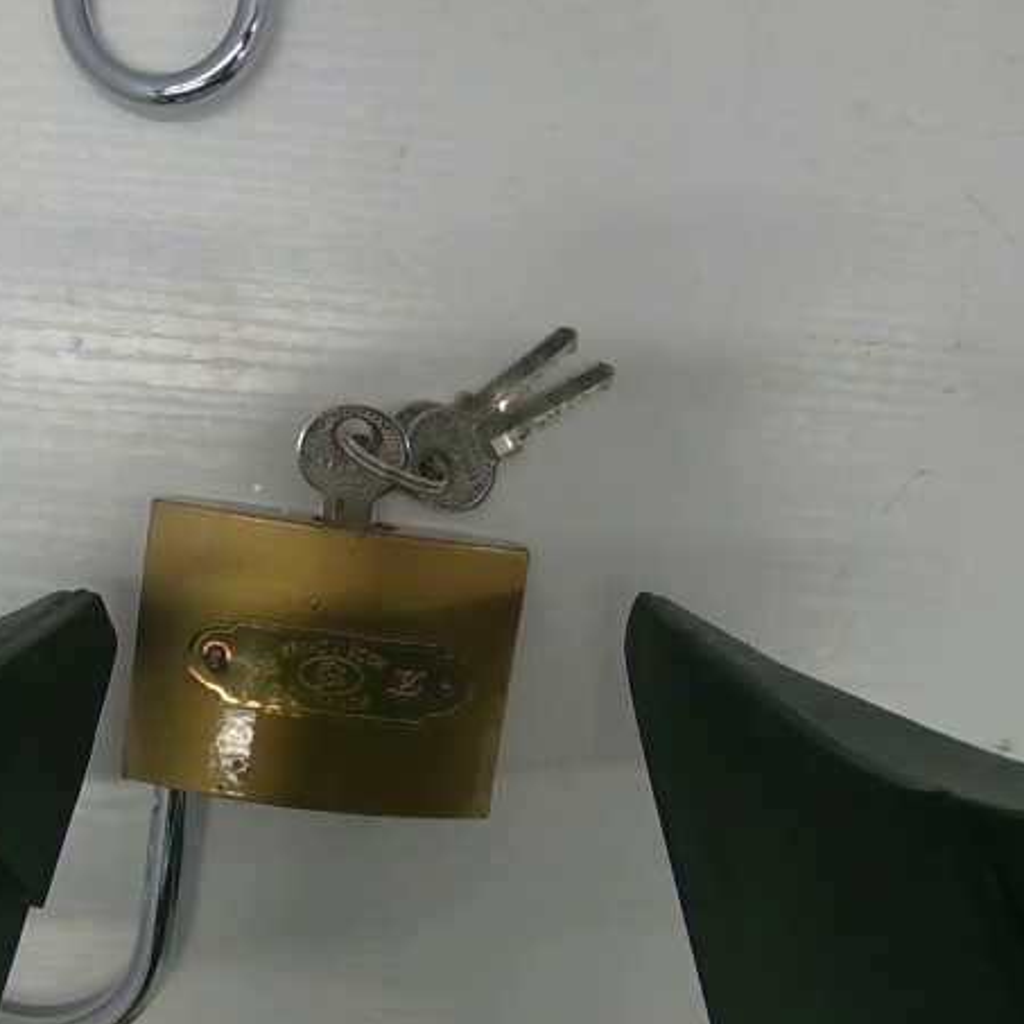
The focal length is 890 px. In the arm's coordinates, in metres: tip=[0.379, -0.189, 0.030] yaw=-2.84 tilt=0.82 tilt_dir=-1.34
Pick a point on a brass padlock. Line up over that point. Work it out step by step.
Brass padlock: at (326, 663)
Where the gripper would land: (363, 603)
Offset right in the image ~ -0.006 m
Offset up in the image ~ -0.011 m
Image right, in the arm's axes = (cos(yaw), sin(yaw)) = (cos(-2.84), sin(-2.84)) = (-0.955, -0.297)
Image up, in the arm's axes = (-sin(yaw), cos(yaw)) = (0.297, -0.955)
Move = offset right * image right + offset up * image up = -0.006 * (-0.955, -0.297) + (-0.011) * (0.297, -0.955) = (0.002, 0.012) m
Target = tip + move = (0.379, -0.189) + (0.002, 0.012) = (0.381, -0.177) m
Distance to move = sqrt(0.002**2 + 0.012**2) = 0.012 m
Lined up already (within 0.02 m)? 0.012 < 0.02, so yes
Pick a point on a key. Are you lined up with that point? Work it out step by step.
Key: at (349, 464)
Where the gripper would land: (363, 603)
Offset right in the image ~ -0.002 m
Offset up in the image ~ 0.024 m
Image right, in the arm's axes = (cos(yaw), sin(yaw)) = (cos(-2.84), sin(-2.84)) = (-0.955, -0.297)
Image up, in the arm's axes = (-sin(yaw), cos(yaw)) = (0.297, -0.955)
Move = offset right * image right + offset up * image up = -0.002 * (-0.955, -0.297) + 0.024 * (0.297, -0.955) = (0.009, -0.022) m
Target = tip + move = (0.379, -0.189) + (0.009, -0.022) = (0.388, -0.211) m
Distance to move = sqrt(0.009**2 + (-0.022)**2) = 0.024 m
Lined up (within 0.02 m)? 0.024 >= 0.02, so no
